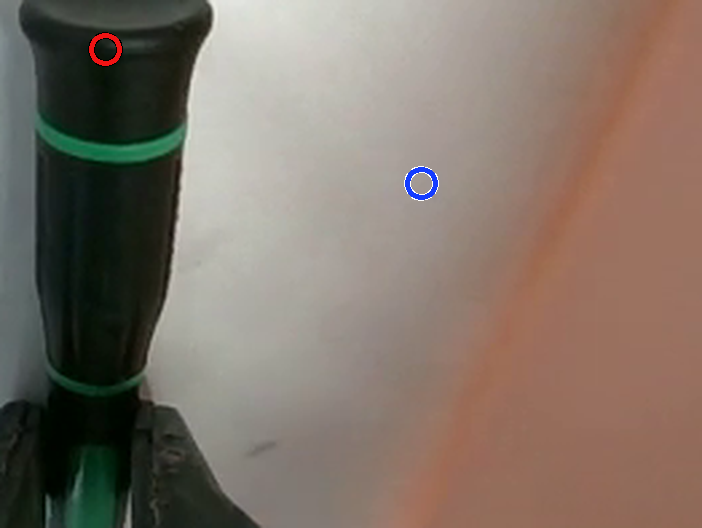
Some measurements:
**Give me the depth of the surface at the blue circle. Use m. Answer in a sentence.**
Judging by eye, the surface at the blue circle is 0.143 m from the camera.

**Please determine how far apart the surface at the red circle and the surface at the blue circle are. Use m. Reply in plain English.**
Straight-line distance, the surface at the red circle to the surface at the blue circle: 0.053 m.

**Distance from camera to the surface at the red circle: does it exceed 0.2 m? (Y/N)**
N

